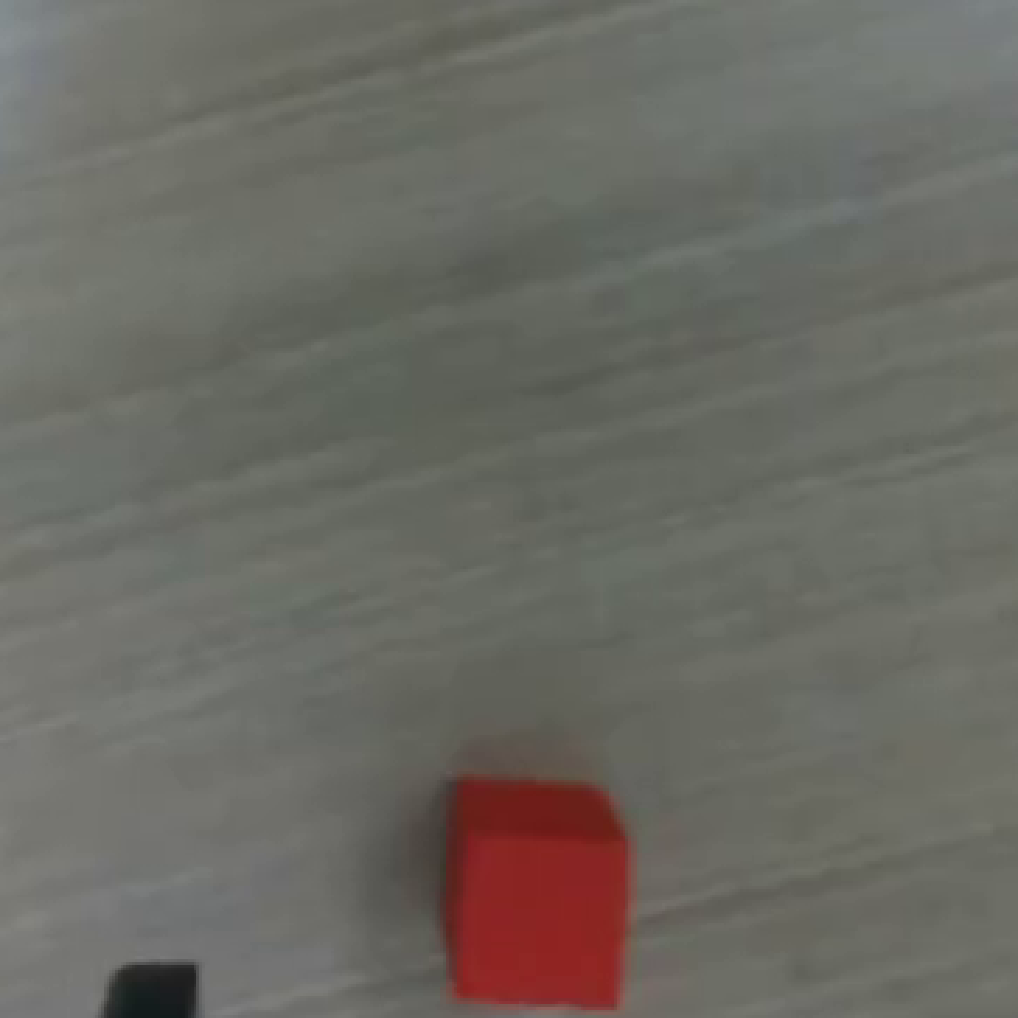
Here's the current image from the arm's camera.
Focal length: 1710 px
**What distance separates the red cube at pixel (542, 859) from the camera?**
252 millimeters

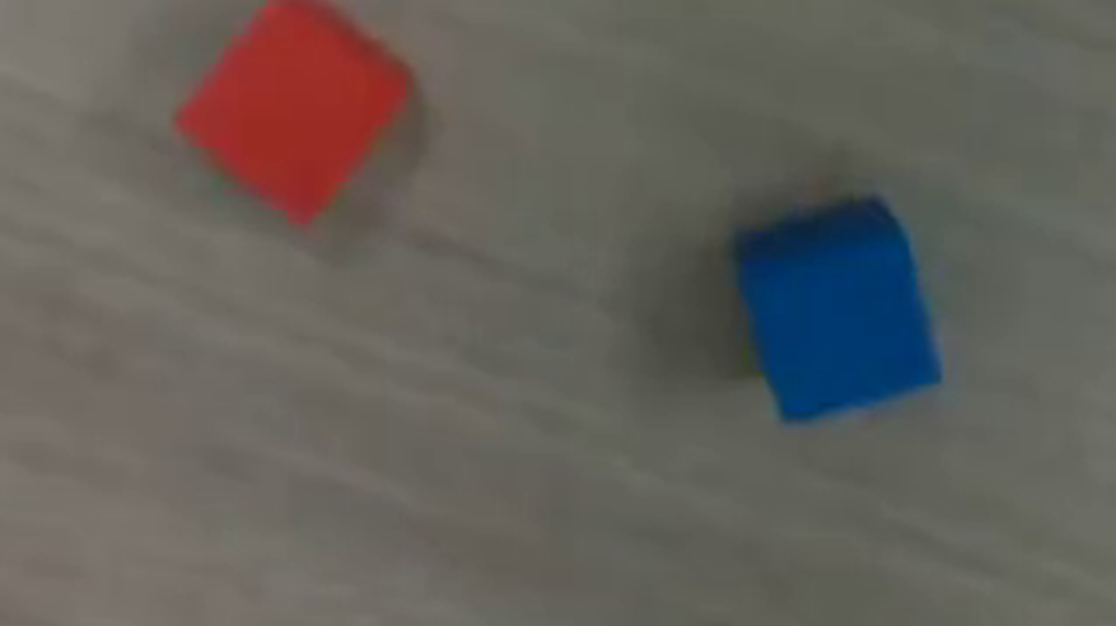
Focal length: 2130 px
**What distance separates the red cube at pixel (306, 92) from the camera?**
312 millimeters

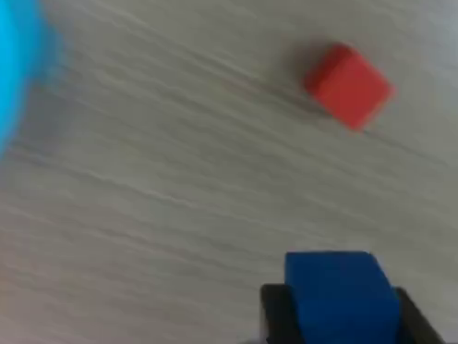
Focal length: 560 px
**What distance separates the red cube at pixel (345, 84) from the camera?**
232 millimeters

